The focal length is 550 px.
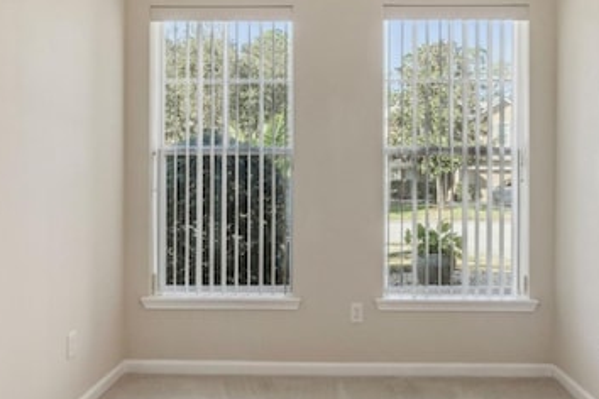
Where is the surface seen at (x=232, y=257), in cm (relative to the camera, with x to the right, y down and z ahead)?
(-42, 36, 354)

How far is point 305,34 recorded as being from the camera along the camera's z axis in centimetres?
338

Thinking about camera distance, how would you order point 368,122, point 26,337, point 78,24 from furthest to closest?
point 368,122 > point 78,24 > point 26,337

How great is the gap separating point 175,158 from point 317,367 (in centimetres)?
158

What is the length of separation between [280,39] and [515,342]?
2380 mm

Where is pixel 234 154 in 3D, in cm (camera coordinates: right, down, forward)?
(-40, -29, 350)

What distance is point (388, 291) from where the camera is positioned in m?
3.45

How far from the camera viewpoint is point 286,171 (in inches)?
137

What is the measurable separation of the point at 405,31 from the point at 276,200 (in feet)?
4.36

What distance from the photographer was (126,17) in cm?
346

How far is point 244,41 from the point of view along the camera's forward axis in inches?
137

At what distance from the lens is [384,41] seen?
11.1 feet

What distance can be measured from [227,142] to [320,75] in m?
0.72

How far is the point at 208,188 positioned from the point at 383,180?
1.10m

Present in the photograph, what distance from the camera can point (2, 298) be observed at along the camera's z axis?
7.36ft

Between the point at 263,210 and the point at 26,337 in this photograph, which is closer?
the point at 26,337

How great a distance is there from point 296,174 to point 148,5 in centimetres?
140

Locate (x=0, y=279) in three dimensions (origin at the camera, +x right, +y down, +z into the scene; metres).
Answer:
(-1.16, 0.31, 2.23)

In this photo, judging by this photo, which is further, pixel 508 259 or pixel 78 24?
pixel 508 259

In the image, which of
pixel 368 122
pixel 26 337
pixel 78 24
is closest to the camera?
pixel 26 337

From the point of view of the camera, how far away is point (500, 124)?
339 cm

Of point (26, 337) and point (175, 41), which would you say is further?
point (175, 41)

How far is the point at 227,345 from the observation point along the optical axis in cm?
349
